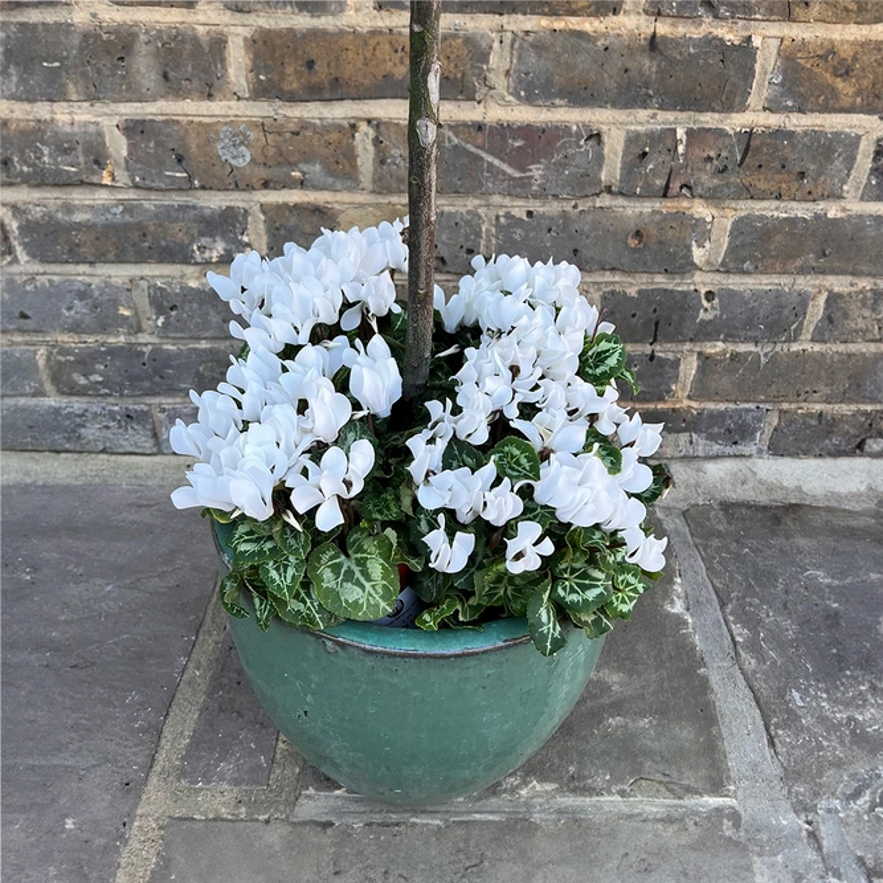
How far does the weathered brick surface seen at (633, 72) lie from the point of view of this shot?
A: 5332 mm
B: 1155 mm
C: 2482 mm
B

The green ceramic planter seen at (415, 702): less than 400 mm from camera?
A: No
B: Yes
A

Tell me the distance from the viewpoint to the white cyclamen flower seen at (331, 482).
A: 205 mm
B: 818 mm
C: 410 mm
B

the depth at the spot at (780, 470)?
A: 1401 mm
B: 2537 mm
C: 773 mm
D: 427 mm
A

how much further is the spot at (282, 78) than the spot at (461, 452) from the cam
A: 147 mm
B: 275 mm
B

